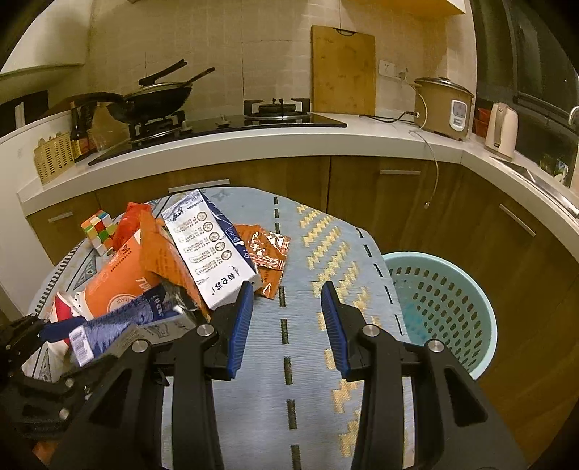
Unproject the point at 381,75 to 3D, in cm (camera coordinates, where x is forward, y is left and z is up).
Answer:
(82.9, -46.8, 80.4)

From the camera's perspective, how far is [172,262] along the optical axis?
174 mm

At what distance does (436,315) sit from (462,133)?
74.6cm

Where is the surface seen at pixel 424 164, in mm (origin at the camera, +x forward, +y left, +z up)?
(520, -383, 200)

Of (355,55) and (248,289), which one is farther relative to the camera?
(355,55)

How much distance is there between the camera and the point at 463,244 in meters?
0.572

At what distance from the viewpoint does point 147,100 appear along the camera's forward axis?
1.491 feet

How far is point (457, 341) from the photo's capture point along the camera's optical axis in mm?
300

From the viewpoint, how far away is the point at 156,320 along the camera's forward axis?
15.6cm

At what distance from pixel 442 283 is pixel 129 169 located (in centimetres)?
70.0

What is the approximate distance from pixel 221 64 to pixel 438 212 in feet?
3.446

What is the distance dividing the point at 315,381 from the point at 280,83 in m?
1.039

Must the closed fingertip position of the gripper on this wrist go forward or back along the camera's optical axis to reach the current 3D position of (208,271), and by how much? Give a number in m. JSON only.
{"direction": "forward", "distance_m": 0.071}

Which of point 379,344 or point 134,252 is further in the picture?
point 134,252

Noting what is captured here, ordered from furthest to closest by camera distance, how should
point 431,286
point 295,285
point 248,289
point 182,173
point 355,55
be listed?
1. point 355,55
2. point 182,173
3. point 431,286
4. point 295,285
5. point 248,289

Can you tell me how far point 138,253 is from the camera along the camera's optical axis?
16.8cm

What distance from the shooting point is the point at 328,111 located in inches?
35.48

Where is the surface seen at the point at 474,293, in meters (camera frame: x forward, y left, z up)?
(0.288, -0.337, -0.105)

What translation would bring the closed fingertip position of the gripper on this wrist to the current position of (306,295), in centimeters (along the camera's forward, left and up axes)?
(10.1, -1.8, -2.7)

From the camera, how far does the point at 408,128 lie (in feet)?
2.163

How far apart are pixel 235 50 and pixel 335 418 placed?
1.134m

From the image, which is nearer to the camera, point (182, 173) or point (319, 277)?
point (319, 277)

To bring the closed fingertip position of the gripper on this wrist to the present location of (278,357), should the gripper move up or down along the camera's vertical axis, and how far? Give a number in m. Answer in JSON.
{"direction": "down", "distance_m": 0.071}

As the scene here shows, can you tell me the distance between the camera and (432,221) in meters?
0.661

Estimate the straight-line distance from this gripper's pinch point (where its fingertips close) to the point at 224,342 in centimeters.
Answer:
6.2

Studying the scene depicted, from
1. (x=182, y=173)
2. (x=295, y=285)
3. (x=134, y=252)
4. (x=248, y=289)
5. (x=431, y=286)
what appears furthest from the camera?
(x=182, y=173)

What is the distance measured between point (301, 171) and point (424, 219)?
0.467 metres
